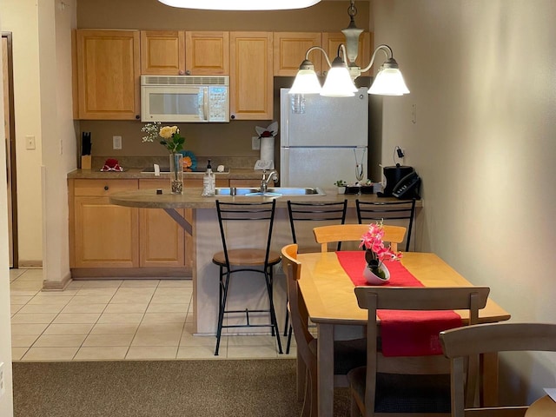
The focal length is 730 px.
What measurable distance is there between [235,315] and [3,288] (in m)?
1.90

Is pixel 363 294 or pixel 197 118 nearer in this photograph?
pixel 363 294

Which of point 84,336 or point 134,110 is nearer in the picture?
point 84,336

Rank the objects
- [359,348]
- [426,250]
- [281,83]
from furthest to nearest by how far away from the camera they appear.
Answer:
[281,83], [426,250], [359,348]

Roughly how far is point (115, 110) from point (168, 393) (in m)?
3.17

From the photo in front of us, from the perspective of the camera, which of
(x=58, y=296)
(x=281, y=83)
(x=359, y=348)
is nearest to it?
(x=359, y=348)

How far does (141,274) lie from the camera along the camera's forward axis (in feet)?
19.8

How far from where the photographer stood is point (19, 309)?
5.09m

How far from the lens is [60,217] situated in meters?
5.64

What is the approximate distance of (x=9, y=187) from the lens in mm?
6285

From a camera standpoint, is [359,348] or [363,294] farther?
[359,348]

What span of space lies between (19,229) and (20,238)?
0.08 meters

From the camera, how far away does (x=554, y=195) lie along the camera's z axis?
2.60 m

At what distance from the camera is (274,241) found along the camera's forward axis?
4.52 metres

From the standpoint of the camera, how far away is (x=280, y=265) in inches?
179

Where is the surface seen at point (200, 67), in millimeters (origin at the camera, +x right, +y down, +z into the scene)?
(-655, -1190, 6125)

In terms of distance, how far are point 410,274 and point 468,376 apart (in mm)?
814

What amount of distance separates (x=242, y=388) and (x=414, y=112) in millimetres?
2127

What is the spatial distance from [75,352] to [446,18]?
2.82 metres

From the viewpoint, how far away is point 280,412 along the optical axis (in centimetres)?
338

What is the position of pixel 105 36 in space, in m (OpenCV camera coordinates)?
(-1.43, -1.43, 6.03)

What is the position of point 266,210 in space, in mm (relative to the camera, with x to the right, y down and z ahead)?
(-69, 13, 4266)

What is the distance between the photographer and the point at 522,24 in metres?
2.90
